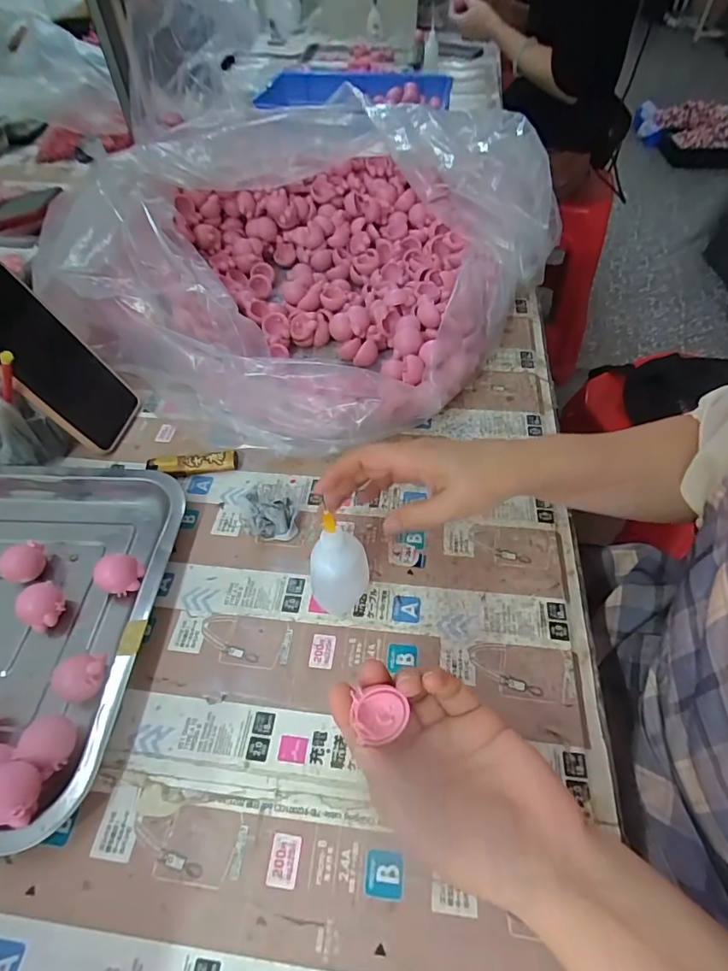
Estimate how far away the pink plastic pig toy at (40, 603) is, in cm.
35.3
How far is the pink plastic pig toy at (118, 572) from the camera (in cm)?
36.7
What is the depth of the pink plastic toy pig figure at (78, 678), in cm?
31.8
